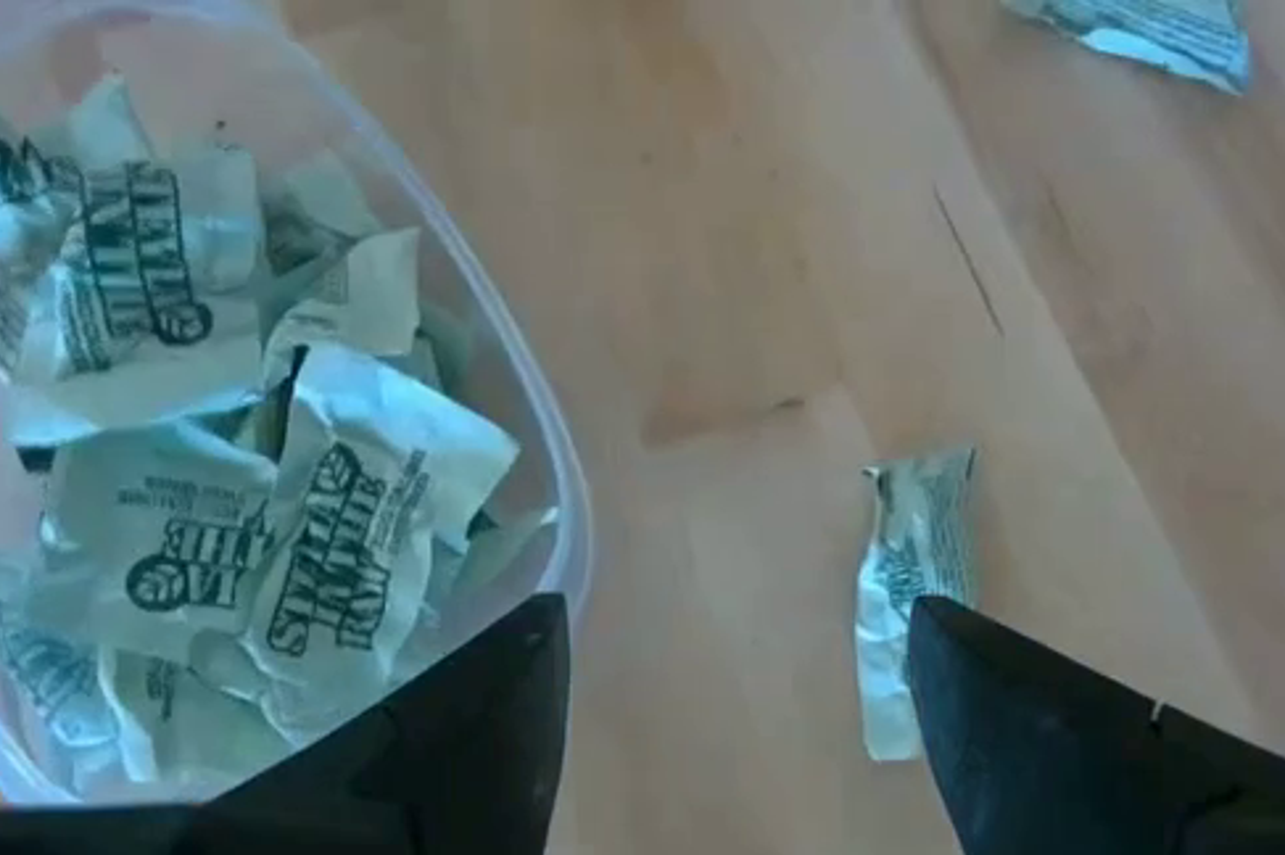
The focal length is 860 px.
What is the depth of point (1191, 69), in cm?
18.3
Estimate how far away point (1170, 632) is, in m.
0.161
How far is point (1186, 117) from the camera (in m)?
0.187
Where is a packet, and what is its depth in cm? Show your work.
Position in the image: (162, 537)
Edge pixels: (132, 650), (179, 422)
Apparent size = sqrt((179 - 132)^2 + (650 - 422)^2) = 233 px
True size: about 3.4 cm
Distance from the camera = focal length * true size / apparent size = 860 * 3.4 / 233 = 12.5 cm
